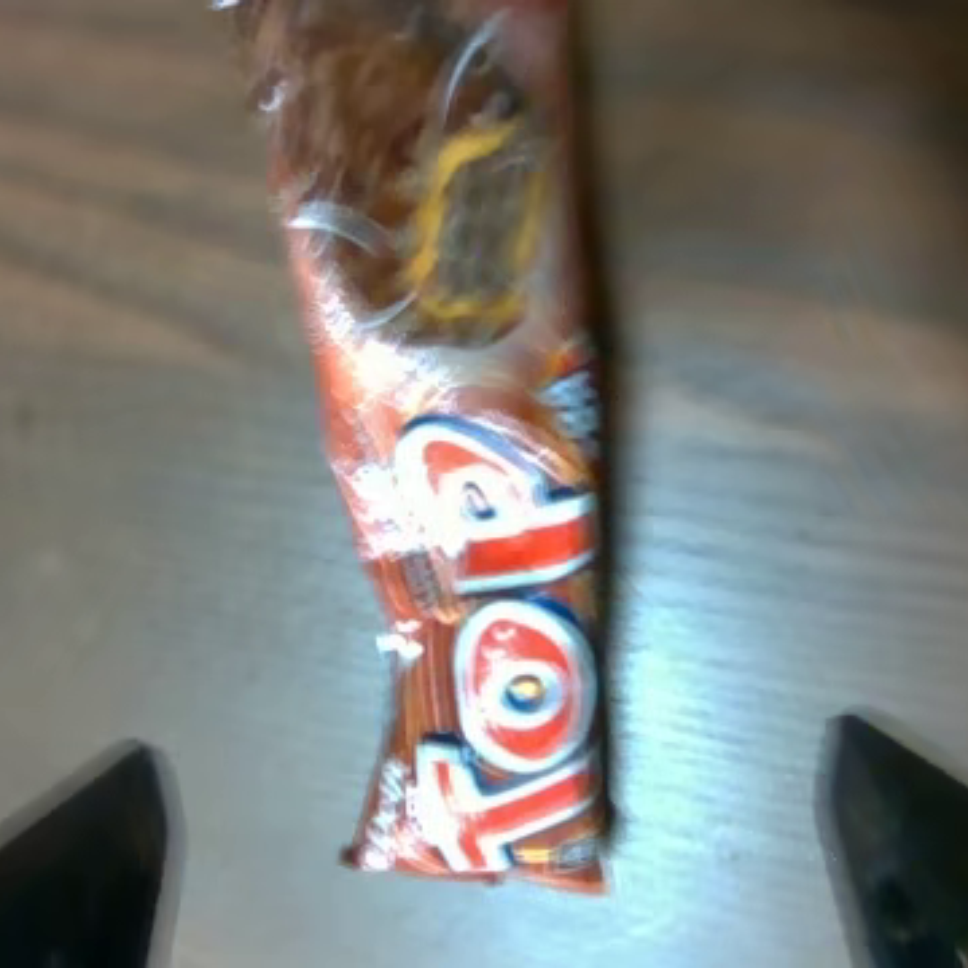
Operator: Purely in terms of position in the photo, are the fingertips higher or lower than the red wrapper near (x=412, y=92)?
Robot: Lower
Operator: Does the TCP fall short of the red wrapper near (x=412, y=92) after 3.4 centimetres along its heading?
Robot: Yes
